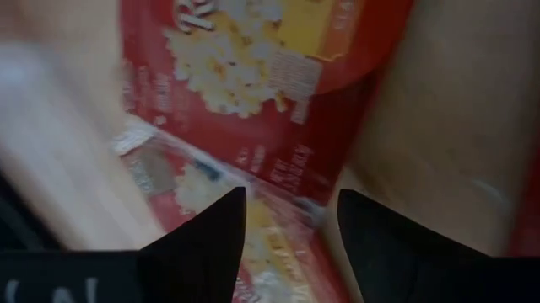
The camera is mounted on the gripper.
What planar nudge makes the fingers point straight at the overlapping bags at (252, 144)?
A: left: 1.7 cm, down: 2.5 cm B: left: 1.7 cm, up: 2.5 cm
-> B
